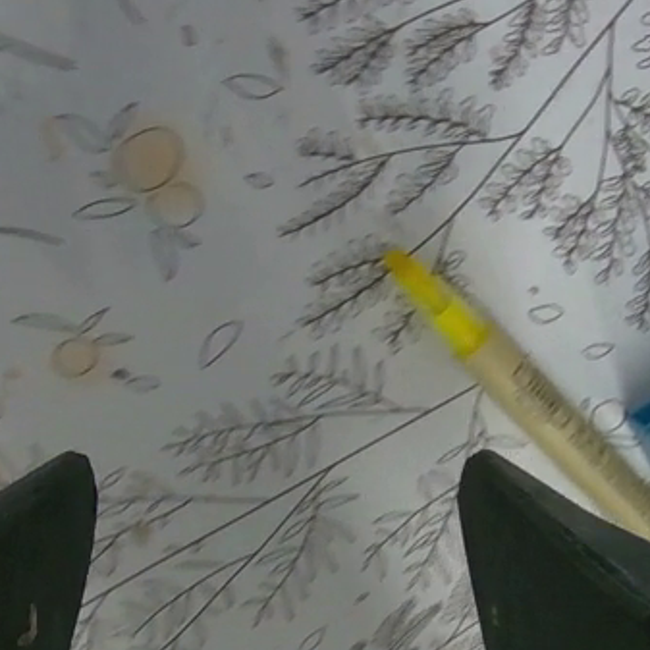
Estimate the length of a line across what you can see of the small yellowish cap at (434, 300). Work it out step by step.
True span ≈ 2.6 cm
Opposite edges: (387, 253), (479, 345)
Span in the image = √((479 − 387)² + (345 − 253)²) = 130 px
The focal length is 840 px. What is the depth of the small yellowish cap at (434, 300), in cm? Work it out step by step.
Distance from the camera = focal length × true span ÷ span in the image = 840 × 2.6 ÷ 130 = 16.8 cm
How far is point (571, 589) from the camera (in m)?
0.091
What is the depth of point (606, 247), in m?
0.174
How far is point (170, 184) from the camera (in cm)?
16.2
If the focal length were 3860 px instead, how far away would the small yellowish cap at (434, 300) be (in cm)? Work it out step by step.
Distance from the camera = focal length × true span ÷ span in the image = 3860 × 2.6 ÷ 130 = 77.2 cm
